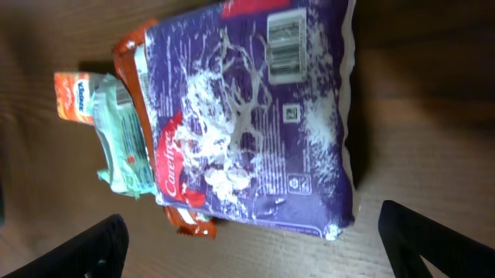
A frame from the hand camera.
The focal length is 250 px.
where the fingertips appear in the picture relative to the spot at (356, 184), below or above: Below
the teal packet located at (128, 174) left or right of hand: Left
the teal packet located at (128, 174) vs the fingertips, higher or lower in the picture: Higher
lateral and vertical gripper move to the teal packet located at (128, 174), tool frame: 9.9 centimetres left; 4.5 centimetres down
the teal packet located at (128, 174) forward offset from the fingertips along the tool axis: 10.6 centimetres
